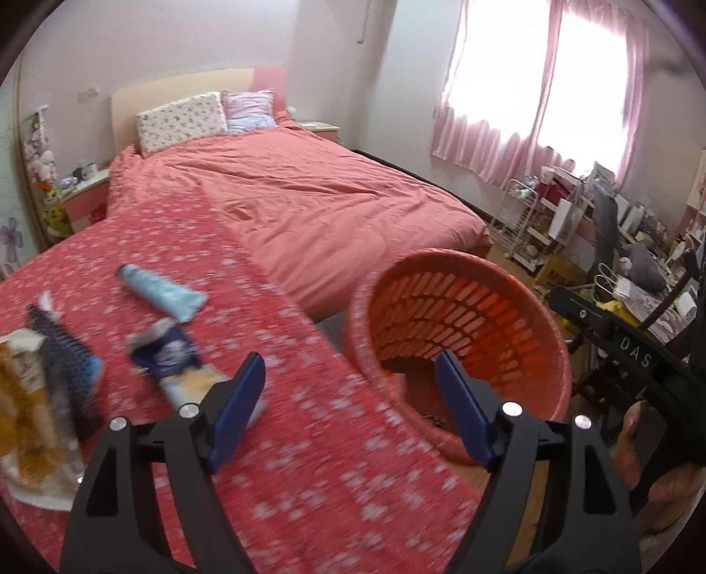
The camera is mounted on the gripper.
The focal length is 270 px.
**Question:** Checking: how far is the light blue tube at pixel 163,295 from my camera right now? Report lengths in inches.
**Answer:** 7.9 in

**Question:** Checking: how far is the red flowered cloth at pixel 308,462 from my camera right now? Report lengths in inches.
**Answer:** 5.7 in

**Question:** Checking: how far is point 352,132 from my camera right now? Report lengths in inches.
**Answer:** 109.1 in

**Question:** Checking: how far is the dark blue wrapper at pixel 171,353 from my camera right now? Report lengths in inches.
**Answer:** 6.0 in

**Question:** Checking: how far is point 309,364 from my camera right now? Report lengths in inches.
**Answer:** 7.8 in

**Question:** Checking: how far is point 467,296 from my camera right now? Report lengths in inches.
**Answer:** 15.1 in

